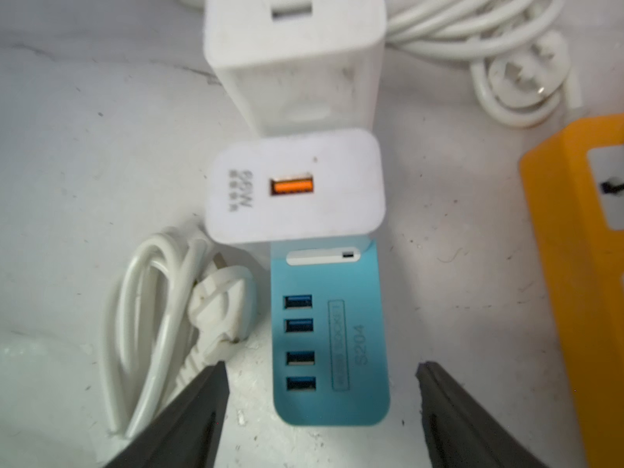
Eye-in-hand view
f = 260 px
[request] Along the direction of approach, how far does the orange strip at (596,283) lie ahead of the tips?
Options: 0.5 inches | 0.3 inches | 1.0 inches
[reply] 1.0 inches
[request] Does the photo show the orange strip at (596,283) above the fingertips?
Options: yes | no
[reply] yes
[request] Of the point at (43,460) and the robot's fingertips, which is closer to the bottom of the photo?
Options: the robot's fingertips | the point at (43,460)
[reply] the point at (43,460)
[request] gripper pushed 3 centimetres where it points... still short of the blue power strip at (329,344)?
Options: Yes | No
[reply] No
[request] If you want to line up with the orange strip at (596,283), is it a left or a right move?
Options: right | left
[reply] right
